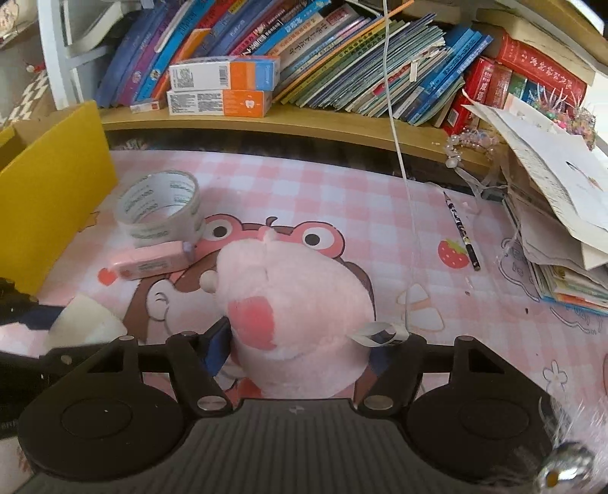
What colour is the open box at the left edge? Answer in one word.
Yellow

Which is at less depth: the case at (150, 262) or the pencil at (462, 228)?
The case is in front.

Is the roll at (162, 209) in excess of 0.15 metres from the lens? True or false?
true

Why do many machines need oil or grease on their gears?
Oil or grease reduces friction between the gears, so they wear more slowly and run cooler.

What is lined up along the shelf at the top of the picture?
A row of books is lined up along the shelf.

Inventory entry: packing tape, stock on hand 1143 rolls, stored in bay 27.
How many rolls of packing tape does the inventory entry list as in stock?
The entry lists 1143 rolls of packing tape in stock.

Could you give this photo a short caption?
Gripper holding a plush toy over a desk

